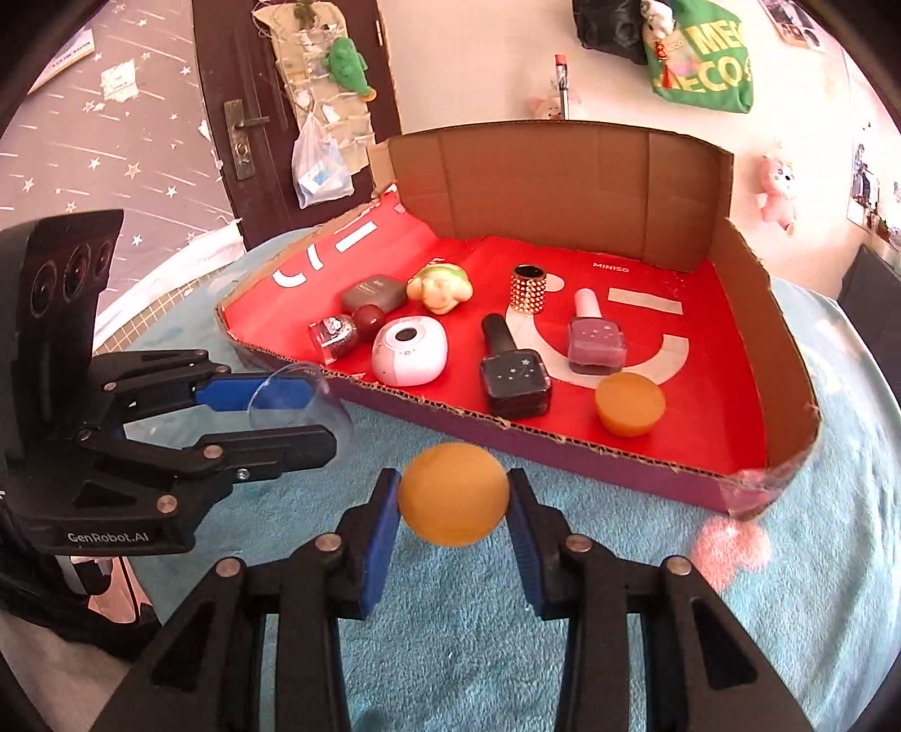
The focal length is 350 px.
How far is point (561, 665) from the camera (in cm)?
9.2
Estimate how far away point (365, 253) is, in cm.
32.3
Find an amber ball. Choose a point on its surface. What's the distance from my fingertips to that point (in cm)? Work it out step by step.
Where the fingertips would meet: at (454, 486), depth ≈ 12.9 cm
Amber ball: at (455, 489), depth ≈ 10.5 cm
Forward = object depth - fingertip depth = 10.5 - 12.9 = -2.4 cm
Right of the fingertips ≈ 0.0 cm
Down from the fingertips ≈ -0.6 cm
Straight-line distance = sqrt(forward^2 + right^2 + down^2) = sqrt((-2.4)^2 + 0.0^2 + (-0.6)^2) = 2.5 cm
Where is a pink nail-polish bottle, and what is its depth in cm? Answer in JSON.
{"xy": [596, 339], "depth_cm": 18.5}
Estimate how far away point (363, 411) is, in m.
0.201
